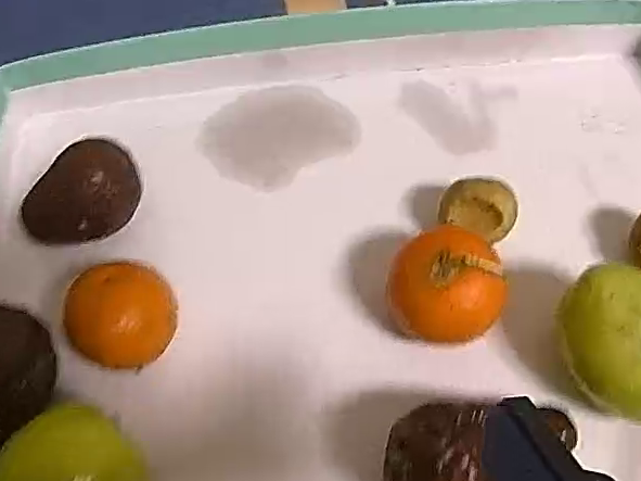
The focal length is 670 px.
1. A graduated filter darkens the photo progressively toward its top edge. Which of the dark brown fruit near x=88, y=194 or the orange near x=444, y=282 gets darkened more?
the dark brown fruit
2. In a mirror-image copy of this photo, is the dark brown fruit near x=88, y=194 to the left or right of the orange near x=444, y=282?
right
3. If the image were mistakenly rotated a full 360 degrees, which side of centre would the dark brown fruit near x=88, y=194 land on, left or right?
left
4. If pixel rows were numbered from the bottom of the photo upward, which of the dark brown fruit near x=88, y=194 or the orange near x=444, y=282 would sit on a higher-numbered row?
the dark brown fruit
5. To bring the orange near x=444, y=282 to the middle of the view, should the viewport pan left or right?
right
